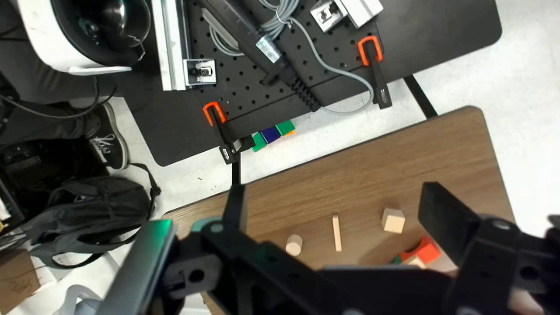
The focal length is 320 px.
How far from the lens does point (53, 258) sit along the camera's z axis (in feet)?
3.997

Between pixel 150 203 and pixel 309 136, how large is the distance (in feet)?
2.613

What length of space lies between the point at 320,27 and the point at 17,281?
139.9cm

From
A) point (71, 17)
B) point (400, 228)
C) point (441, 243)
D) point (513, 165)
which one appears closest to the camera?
point (441, 243)

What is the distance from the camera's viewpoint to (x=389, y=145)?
54.6 centimetres

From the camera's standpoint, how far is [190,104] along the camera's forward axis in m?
0.566

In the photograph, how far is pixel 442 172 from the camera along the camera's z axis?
54.4 centimetres

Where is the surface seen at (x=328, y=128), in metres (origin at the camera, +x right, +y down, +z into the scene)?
(0.178, -0.107, 1.181)

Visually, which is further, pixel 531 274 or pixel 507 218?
pixel 507 218

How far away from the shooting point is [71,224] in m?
1.175

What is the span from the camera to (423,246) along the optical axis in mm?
558

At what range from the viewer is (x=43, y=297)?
4.200 ft

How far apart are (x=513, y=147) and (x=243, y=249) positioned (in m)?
1.272

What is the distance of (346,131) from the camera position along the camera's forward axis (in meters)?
1.171

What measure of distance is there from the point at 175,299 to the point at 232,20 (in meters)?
0.427

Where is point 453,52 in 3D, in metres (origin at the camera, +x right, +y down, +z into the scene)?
(0.254, -0.154, 0.470)

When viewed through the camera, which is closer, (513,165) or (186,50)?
(186,50)

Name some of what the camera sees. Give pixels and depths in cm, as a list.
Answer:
- black bench (245,88): 53.5 cm
